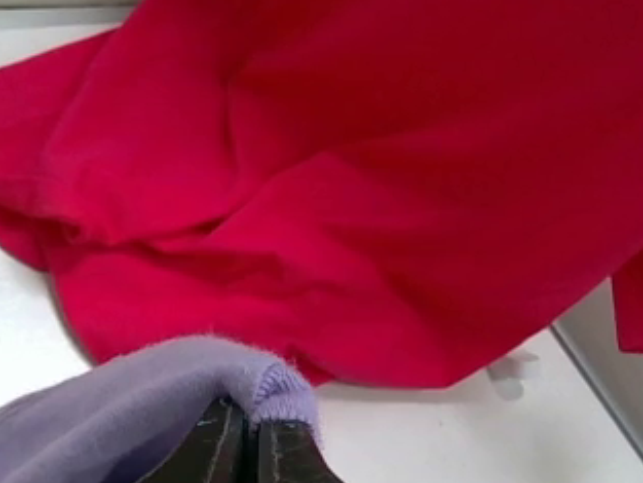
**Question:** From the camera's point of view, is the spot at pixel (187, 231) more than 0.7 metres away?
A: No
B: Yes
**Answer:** A

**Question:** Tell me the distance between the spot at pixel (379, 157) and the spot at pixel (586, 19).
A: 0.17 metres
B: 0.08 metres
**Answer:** A

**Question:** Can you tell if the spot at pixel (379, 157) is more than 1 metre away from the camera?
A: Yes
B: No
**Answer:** B

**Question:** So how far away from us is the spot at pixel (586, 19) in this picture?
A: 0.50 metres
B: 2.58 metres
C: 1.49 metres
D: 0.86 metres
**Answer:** A

